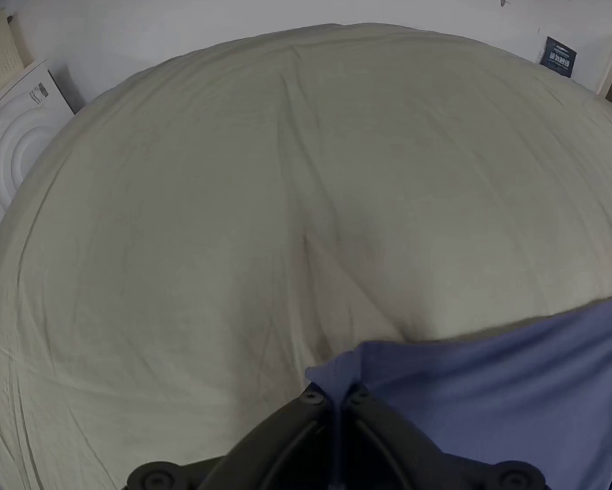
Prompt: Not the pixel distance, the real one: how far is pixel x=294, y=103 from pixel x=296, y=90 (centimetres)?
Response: ~4cm.

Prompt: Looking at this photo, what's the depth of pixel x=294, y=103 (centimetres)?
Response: ~23cm.

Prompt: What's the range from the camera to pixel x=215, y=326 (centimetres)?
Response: ~12cm.

